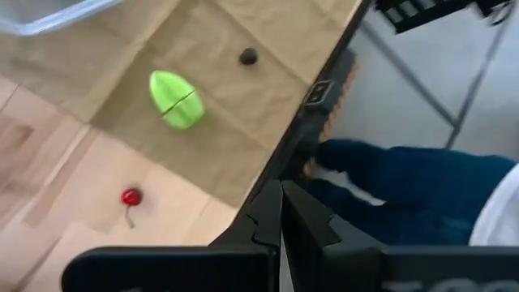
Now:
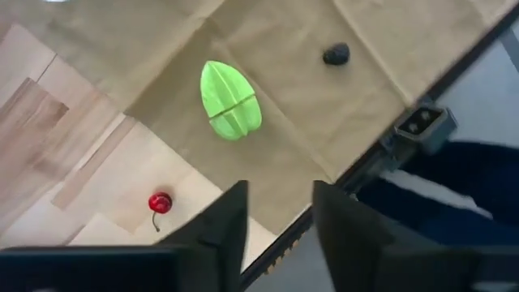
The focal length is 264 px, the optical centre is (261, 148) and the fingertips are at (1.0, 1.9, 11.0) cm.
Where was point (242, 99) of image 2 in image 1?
[186, 94]
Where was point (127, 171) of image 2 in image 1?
[96, 176]
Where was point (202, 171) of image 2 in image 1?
[163, 164]
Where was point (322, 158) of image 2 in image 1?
[257, 136]
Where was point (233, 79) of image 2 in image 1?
[176, 81]
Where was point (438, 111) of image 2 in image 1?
[327, 82]
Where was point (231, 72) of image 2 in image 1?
[173, 77]
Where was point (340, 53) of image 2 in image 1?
[251, 55]
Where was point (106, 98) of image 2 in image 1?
[70, 114]
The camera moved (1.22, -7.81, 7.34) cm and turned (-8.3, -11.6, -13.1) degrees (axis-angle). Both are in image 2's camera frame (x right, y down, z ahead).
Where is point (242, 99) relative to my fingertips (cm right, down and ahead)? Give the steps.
In image 1: (186, 94)
Lens distortion: small
Without the rotation = (186, 94) rotated by (8.3, 11.6, 13.1) degrees = (258, 45)
Disparity in y = 45 − 99 = -54 px
Pixels from centre = 45 − 148 = -103 px
Depth = (focal length × move down − pixels from centre × move ahead) ÷ disparity = (264 × (-7.81) − (-103) × 7.34) ÷ (-54) = (-2061.84 − (-756.02)) ÷ (-54) = -1305.82 ÷ (-54) = 24.2 cm
Right of the camera = (x − centre x) × depth ÷ focal length = (242 − 261) × 24.2 ÷ 264 = -1.7 cm
Down from the camera = (y − centre y) × depth ÷ focal length = (99 − 148) × 24.2 ÷ 264 = -4.5 cm
From the fingertips = (right, down, depth) − fingertips = (-1.7, -4.5, 24.2) − (1.0, 1.9, 11.0) = (-2.7, -6.4, 13.2) cm
Between the fingers? no
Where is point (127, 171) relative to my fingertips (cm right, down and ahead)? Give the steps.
In image 1: (96, 176)
Lens distortion: small
Without the rotation = (96, 176) rotated by (8.3, 11.6, 13.1) degrees = (164, 108)
Disparity in y = 108 − 171 = -63 px
Pixels from centre = 108 − 148 = -40 px
Depth = (focal length × move down − pixels from centre × move ahead) ÷ disparity = (264 × (-7.81) − (-40) × 7.34) ÷ (-63) = (-2061.84 − (-293.6)) ÷ (-63) = -1768.24 ÷ (-63) = 28.1 cm
Right of the camera = (x − centre x) × depth ÷ focal length = (127 − 261) × 28.1 ÷ 264 = -14.3 cm
Down from the camera = (y − centre y) × depth ÷ focal length = (171 − 148) × 28.1 ÷ 264 = 2.4 cm
From the fingertips = (right, down, depth) − fingertips = (-14.3, 2.4, 28.1) − (1.0, 1.9, 11.0) = (-15.3, 0.5, 17.1) cm
Between the fingers? no
